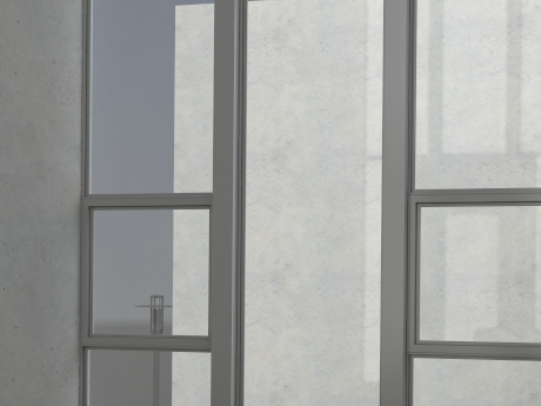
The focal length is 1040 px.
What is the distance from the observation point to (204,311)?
5.62 meters

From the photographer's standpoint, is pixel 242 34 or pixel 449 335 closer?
pixel 449 335

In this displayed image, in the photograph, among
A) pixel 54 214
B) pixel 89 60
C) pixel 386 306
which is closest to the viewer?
pixel 386 306

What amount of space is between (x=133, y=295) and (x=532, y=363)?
218 centimetres

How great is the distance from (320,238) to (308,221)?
0.11m

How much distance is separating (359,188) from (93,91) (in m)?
1.61

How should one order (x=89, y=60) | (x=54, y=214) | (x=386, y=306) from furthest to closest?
(x=89, y=60) > (x=54, y=214) > (x=386, y=306)

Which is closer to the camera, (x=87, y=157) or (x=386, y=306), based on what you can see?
(x=386, y=306)

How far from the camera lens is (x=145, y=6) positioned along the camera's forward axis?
587cm

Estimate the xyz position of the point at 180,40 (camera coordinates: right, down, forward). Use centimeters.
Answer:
(-48, -87, 579)

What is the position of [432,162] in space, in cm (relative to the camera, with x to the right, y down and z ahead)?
(82, -20, 530)

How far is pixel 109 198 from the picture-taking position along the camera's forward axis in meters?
5.80

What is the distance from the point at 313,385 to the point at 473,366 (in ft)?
2.77

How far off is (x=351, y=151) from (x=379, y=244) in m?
0.51

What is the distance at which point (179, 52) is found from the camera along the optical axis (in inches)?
228

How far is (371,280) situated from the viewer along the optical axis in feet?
17.5

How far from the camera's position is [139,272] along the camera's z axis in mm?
5752

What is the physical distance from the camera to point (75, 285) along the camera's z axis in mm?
5765

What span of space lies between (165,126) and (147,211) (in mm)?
469

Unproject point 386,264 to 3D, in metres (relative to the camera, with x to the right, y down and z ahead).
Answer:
(0.58, 0.31, 5.21)

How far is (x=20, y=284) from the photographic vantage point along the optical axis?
5.24 meters

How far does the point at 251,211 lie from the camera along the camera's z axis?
5581 millimetres

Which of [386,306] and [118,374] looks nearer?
[386,306]
